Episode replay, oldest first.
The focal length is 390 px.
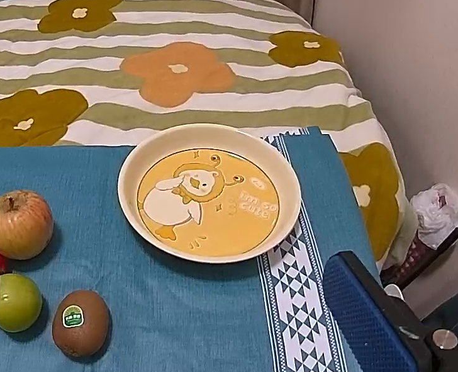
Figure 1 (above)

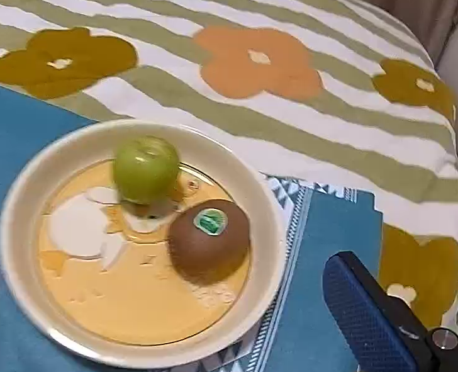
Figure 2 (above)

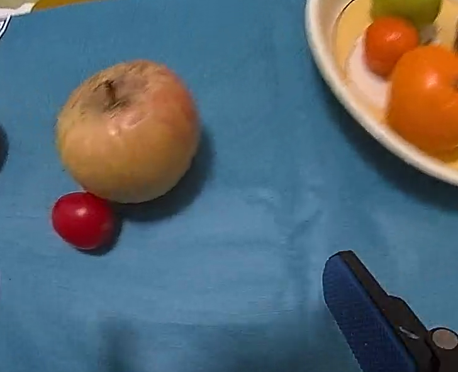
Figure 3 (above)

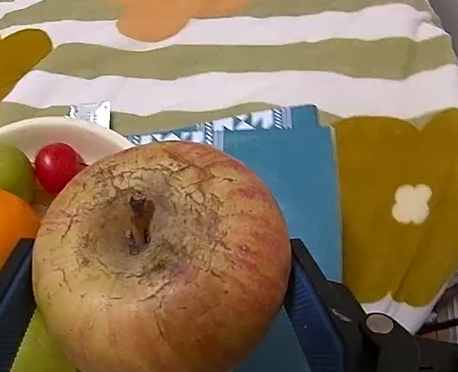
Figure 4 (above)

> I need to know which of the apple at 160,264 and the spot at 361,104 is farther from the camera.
spot at 361,104
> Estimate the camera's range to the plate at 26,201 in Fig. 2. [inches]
10.1
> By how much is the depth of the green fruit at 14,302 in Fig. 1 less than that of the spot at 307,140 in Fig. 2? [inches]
15.3
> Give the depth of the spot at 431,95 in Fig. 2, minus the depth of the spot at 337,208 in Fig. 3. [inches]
23.8
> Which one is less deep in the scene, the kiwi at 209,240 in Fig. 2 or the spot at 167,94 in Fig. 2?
kiwi at 209,240 in Fig. 2
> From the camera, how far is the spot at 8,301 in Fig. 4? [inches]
3.0
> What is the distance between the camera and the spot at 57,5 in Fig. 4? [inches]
25.7
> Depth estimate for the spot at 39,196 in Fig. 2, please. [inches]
10.6
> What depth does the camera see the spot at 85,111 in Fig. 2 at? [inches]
23.4
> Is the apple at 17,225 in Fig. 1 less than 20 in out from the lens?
yes
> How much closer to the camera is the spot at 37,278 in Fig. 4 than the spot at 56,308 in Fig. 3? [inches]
4.1
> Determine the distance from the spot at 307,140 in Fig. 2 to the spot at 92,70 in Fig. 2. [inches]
16.5
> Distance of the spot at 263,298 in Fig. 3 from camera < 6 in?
no
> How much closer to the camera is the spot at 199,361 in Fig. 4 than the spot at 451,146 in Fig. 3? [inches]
4.2
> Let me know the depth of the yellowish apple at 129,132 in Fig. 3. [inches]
6.3
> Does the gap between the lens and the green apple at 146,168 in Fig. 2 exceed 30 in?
no
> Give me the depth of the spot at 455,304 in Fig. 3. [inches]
7.1
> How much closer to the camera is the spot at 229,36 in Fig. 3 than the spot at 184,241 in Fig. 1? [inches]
5.6
